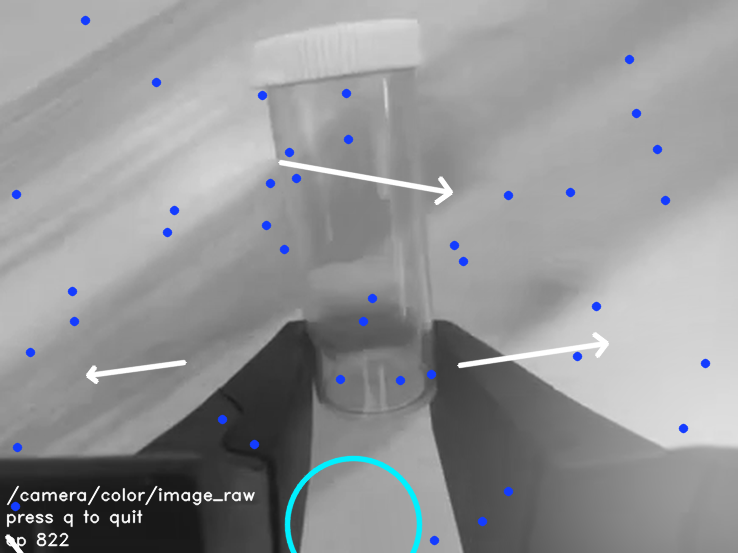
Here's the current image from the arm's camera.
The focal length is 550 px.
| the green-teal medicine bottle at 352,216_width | 0.9 inches |
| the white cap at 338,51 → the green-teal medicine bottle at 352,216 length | 1.0 inches |
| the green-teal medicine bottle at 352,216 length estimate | 2.5 inches |
